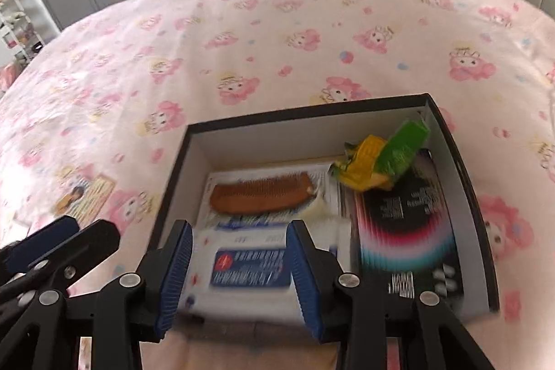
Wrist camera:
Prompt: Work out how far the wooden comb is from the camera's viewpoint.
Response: 32 cm

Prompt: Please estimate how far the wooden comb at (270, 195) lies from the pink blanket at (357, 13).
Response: 47 cm

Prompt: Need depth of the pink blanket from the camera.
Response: 53 cm

